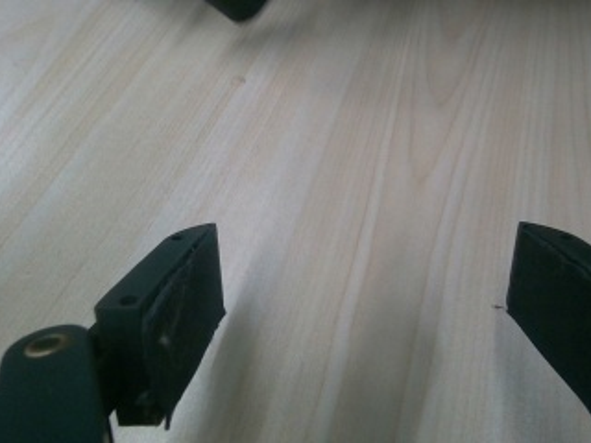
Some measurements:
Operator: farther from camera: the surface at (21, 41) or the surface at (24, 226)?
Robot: surface at (21, 41)
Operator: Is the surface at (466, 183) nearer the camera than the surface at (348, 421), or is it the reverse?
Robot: surface at (348, 421)
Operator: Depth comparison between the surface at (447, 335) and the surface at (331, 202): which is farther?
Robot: surface at (331, 202)
